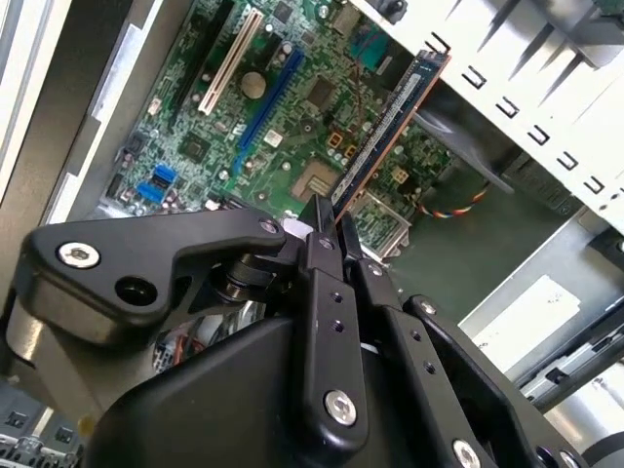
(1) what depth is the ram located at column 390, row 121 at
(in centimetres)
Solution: 13.7cm.
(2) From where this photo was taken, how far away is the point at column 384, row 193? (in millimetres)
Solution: 362mm.
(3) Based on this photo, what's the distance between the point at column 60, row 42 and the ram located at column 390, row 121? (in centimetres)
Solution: 14.0cm.
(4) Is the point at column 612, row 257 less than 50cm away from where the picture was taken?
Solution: Yes.
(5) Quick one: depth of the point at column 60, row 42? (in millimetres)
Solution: 158mm.
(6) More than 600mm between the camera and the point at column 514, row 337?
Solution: No.
